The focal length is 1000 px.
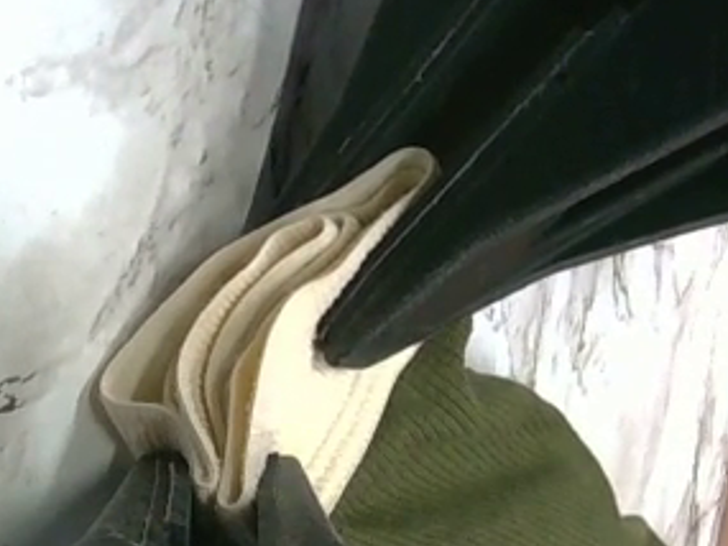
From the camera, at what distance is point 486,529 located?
0.187 meters

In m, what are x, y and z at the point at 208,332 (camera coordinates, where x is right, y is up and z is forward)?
(-0.022, -0.009, 0.141)

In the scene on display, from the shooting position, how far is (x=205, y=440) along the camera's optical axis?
5.26 inches

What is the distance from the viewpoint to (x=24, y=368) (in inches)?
5.17

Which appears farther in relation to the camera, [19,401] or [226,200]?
[226,200]

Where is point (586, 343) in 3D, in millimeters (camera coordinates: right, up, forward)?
(58, -19, 268)

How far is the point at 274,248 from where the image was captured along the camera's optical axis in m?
0.148

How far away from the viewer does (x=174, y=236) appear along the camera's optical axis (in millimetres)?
152

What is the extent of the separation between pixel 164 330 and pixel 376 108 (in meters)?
0.045

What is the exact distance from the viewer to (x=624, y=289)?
11.21 inches

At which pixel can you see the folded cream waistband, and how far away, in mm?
(256, 350), 138 mm

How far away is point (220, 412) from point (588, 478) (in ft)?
0.364

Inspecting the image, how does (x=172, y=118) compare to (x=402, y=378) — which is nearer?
(x=172, y=118)

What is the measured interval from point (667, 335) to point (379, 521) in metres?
0.171

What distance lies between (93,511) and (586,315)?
16.0 centimetres

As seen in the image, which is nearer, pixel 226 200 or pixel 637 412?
pixel 226 200

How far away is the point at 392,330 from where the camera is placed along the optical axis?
0.493 ft

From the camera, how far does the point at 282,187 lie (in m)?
0.171
